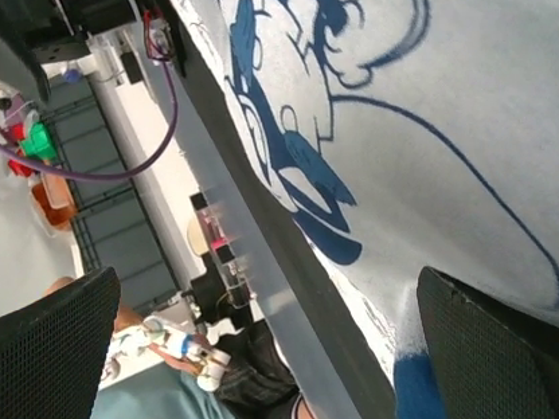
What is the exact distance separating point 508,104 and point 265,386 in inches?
40.85

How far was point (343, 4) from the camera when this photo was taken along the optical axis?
98mm

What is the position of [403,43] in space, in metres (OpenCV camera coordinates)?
(0.021, -0.028, 0.088)

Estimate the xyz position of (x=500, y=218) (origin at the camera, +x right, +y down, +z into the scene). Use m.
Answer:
(0.037, 0.001, 0.089)

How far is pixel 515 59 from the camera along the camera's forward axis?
0.235 ft

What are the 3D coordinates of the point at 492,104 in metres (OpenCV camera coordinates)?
(0.031, -0.016, 0.078)

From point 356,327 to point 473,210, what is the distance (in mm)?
209

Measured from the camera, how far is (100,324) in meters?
0.13

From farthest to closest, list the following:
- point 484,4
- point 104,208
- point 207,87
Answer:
point 104,208 → point 207,87 → point 484,4

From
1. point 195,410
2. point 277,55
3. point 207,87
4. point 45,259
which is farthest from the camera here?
point 45,259

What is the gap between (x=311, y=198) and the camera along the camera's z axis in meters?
0.15

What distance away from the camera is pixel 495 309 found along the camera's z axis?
0.349ft

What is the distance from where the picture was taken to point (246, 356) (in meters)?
1.01

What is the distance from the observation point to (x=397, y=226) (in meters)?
0.12

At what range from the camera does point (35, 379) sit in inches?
3.78

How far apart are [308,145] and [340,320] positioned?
0.21 meters

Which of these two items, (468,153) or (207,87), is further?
(207,87)

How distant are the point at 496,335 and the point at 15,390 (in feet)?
0.28

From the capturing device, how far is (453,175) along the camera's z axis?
3.66 inches

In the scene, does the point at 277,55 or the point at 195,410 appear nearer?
the point at 277,55

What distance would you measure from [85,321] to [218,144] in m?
0.37

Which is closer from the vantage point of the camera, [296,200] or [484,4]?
[484,4]

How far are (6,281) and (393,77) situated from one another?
310.1 centimetres
